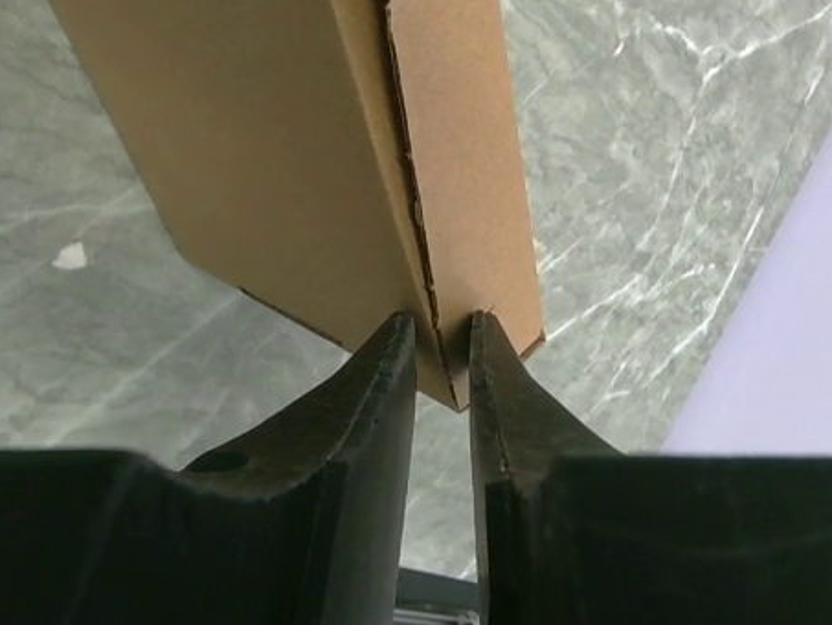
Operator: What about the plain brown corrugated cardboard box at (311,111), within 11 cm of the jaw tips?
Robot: Yes.
